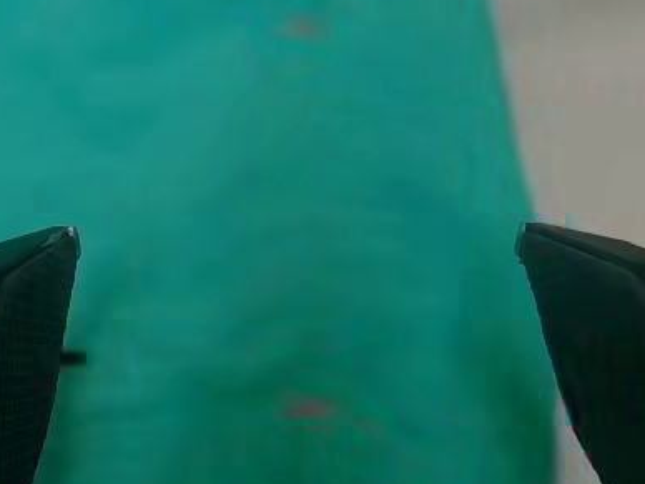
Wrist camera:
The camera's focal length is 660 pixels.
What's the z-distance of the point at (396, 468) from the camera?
0.126 m

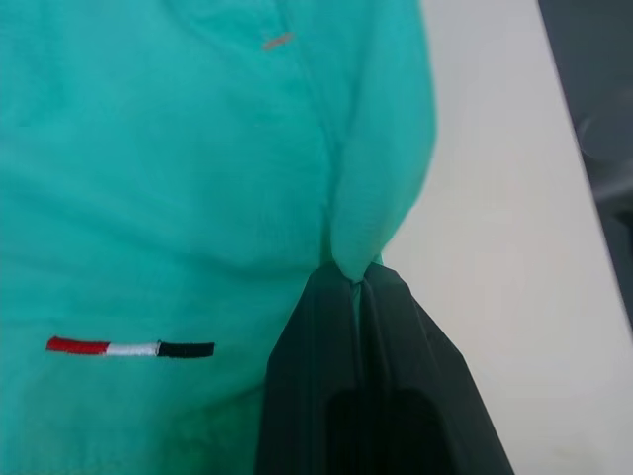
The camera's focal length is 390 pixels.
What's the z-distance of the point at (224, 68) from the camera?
0.112 m

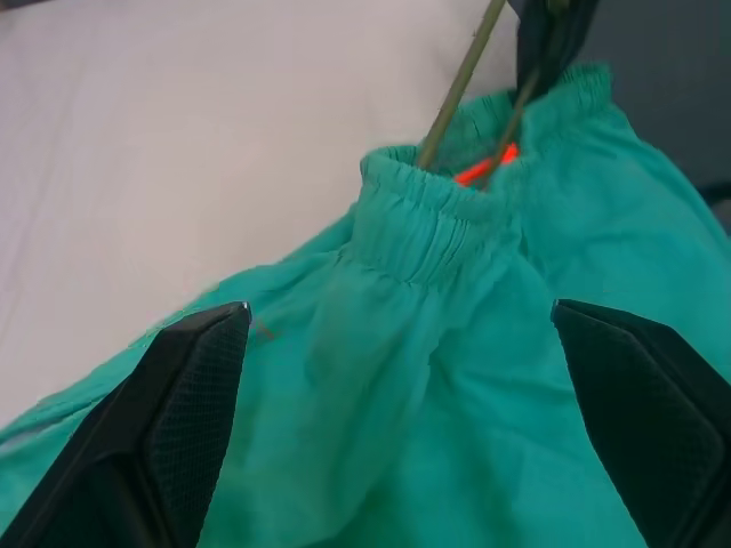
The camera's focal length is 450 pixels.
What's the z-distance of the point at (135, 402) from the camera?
0.063 m

